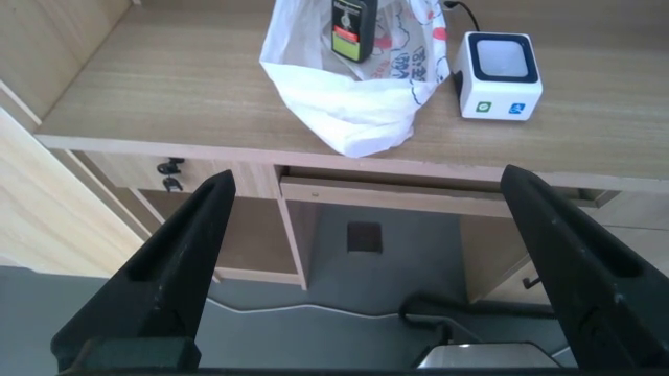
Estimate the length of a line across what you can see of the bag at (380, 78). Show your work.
Actual size ~ 22.0 cm
Edges: (271, 78), (444, 78)
Size in the image = 444 - 271 = 173 px
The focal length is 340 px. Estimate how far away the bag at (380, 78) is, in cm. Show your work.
Depth = focal length * actual size / size in the image = 340 * 22.0 / 173 = 43.2 cm
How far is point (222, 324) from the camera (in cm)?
102.4
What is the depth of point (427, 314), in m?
1.042
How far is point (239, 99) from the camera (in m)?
0.505
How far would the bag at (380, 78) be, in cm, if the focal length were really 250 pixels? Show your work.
Depth = focal length * actual size / size in the image = 250 * 22.0 / 173 = 31.8 cm
